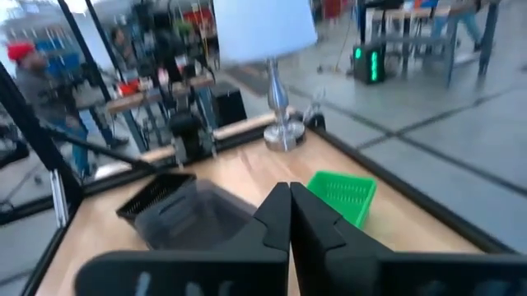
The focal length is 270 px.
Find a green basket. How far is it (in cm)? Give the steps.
Pixel: (347, 190)
Edges: (311, 179), (369, 205)
Size in pixels = sqrt((369 - 311)^2 + (205 - 179)^2) = 64 px
True size ≈ 11.9 cm
Distance from the camera = focal length * true size / size in pixels = 270 * 11.9 / 64 = 50.2 cm
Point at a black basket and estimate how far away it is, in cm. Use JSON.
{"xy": [167, 182], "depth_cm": 68.7}
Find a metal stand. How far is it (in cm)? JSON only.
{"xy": [284, 134], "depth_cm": 76.9}
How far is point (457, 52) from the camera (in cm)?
331.3
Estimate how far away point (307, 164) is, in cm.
67.3
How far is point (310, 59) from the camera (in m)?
4.955
